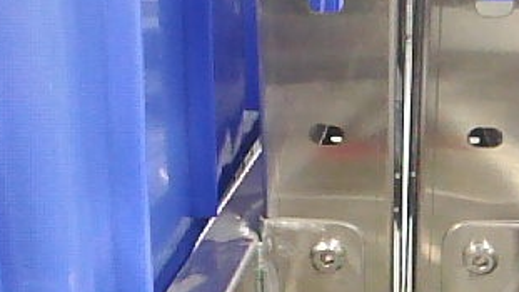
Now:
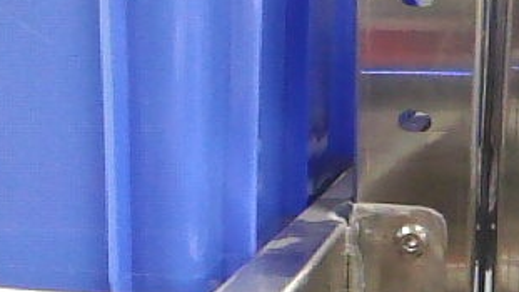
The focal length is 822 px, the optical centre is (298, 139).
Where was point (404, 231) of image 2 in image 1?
[320, 246]
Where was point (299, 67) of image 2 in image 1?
[198, 67]
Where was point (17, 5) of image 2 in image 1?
out of view
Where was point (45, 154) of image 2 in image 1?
out of view
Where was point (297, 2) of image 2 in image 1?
out of view
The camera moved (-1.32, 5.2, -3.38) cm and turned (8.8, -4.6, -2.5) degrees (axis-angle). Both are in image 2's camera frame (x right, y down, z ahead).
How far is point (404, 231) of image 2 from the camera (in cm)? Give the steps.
In image 1: (320, 246)
Lens distortion: small
Without the rotation = (320, 246) rotated by (-8.8, 4.6, 2.5) degrees = (381, 381)
Shift in y = 381 - 231 = 150 px
Pixels from centre = 381 - 139 = 242 px
Depth = (focal length × move down - pixels from centre × move ahead) / shift = (822 × 5.2 - 242 × (-3.38)) / 150 = (4274.4 - (-817.96)) / 150 = 5092.36 / 150 = 33.9 cm
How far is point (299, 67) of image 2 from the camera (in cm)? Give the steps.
In image 1: (198, 67)
Lens distortion: small
Without the rotation = (198, 67) rotated by (-8.8, 4.6, 2.5) degrees = (265, 191)
Shift in y = 191 - 67 = 124 px
Pixels from centre = 191 - 139 = 52 px
Depth = (focal length × move down - pixels from centre × move ahead) / shift = (822 × 5.2 - 52 × (-3.38)) / 124 = (4274.4 - (-175.76)) / 124 = 4450.16 / 124 = 35.9 cm
